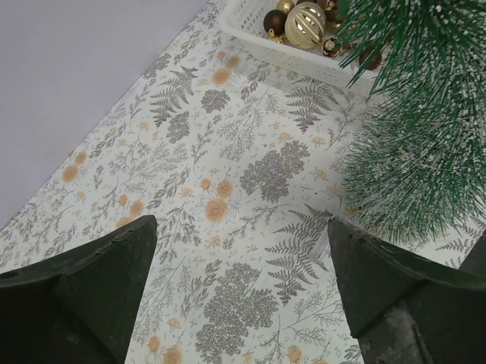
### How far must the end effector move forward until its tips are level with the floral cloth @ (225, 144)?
About 33.6cm.

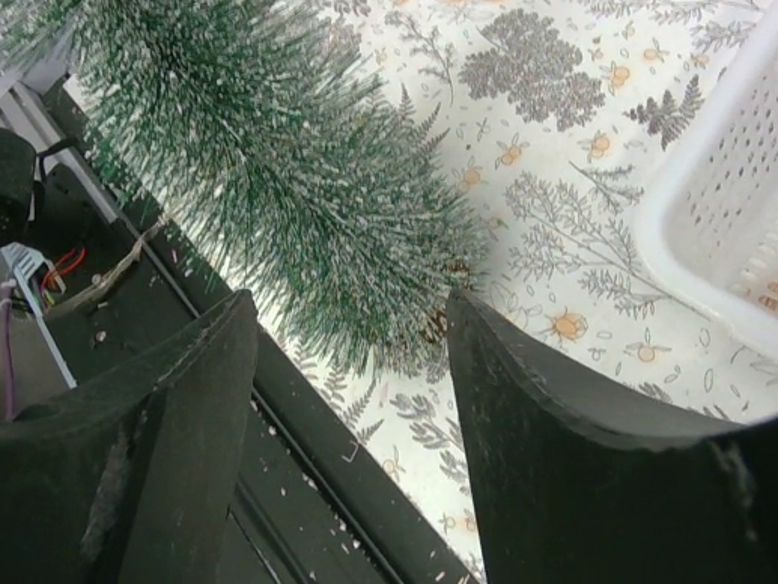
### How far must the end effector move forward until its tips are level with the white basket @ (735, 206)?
About 14.4cm.

